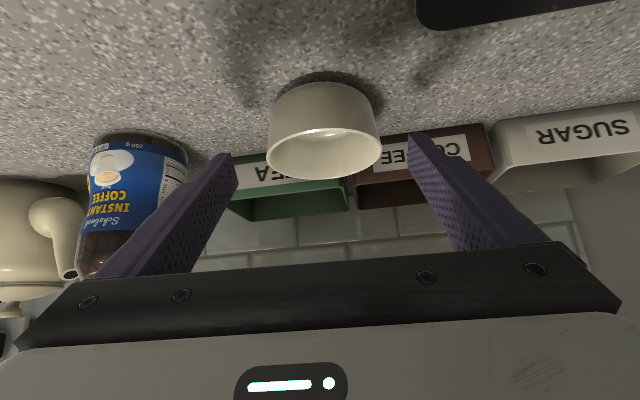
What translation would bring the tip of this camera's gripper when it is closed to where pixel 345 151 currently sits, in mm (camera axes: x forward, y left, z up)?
(69, -23, 16)

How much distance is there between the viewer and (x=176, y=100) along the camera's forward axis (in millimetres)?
238

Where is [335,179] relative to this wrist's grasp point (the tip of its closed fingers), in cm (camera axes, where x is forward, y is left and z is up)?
(10.0, -1.5, -0.7)

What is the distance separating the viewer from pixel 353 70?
220 millimetres

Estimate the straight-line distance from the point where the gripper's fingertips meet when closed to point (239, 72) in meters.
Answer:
0.083

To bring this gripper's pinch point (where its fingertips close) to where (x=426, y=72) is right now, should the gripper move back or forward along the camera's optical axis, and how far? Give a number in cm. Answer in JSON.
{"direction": "forward", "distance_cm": 2.0}

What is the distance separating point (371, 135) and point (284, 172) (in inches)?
3.33

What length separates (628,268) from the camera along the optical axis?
400mm

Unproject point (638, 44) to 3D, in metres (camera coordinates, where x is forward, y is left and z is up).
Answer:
(0.215, -0.221, 0.108)

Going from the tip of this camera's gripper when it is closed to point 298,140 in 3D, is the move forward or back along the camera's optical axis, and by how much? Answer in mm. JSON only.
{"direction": "forward", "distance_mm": 70}

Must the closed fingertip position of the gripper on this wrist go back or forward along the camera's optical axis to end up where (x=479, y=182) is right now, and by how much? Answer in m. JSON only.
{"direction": "back", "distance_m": 0.077}

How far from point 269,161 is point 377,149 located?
0.270 ft

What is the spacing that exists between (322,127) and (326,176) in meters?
0.085

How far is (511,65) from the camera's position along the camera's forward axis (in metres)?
0.226

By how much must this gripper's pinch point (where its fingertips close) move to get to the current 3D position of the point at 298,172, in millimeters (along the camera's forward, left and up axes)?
(64, 19, -3)

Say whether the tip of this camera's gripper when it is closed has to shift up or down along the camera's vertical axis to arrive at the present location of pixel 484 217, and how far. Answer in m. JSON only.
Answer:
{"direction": "down", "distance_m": 0.033}

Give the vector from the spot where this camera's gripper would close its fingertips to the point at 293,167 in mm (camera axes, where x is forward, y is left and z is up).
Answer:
(62, 23, 1)

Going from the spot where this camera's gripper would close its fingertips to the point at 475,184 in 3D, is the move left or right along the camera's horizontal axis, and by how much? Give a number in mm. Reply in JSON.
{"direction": "right", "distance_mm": 64}

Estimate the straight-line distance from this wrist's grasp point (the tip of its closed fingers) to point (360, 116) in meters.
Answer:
0.040

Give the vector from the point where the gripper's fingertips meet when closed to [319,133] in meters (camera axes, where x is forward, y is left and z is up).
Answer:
(0.074, 0.000, 0.033)
